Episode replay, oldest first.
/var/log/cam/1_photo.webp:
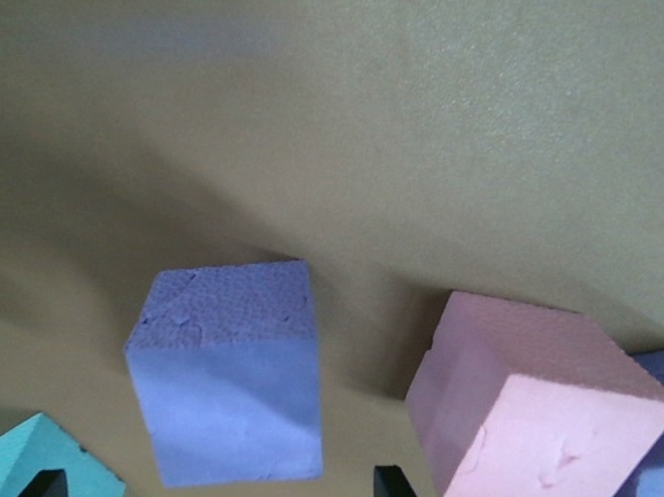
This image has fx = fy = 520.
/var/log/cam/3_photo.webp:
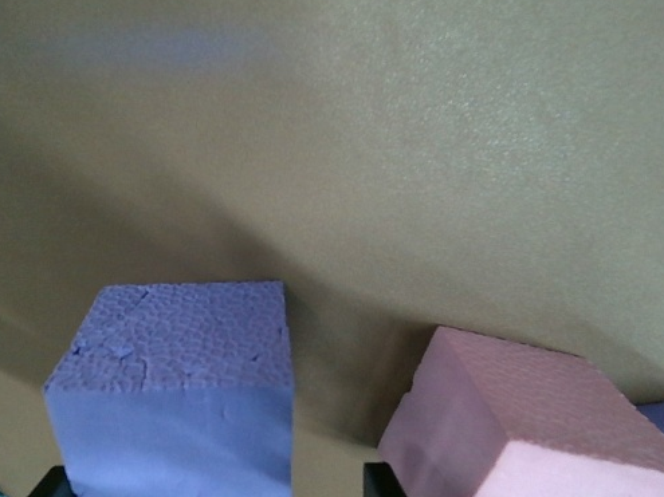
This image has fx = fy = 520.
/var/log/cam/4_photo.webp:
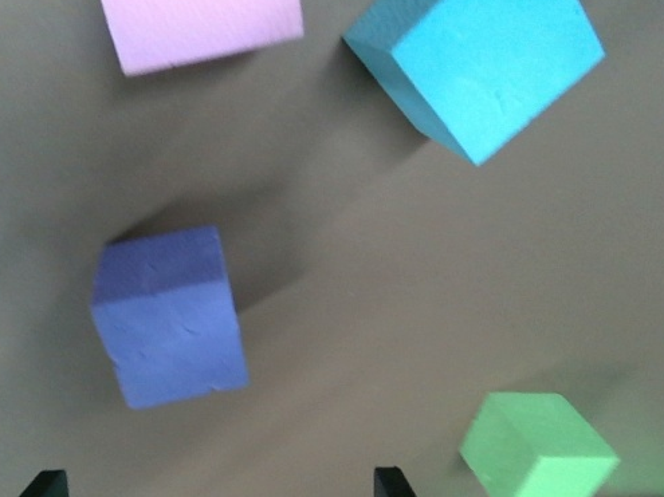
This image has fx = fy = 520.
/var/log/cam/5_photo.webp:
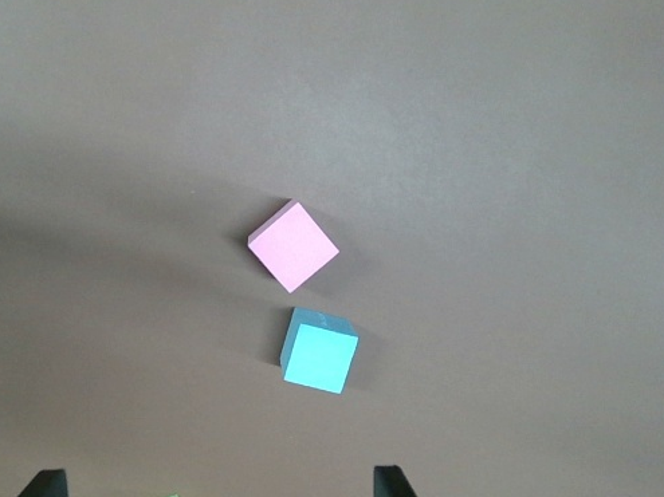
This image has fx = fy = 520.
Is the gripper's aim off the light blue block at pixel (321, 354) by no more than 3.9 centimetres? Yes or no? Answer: No
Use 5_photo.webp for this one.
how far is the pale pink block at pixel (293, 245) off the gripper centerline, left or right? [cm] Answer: Right: 5 centimetres
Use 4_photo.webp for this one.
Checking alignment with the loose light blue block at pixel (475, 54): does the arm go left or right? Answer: Right
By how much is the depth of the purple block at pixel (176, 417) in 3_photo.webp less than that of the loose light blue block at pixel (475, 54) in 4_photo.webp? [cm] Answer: 5 centimetres
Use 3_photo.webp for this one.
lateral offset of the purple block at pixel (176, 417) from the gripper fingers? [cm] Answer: Left: 1 centimetre
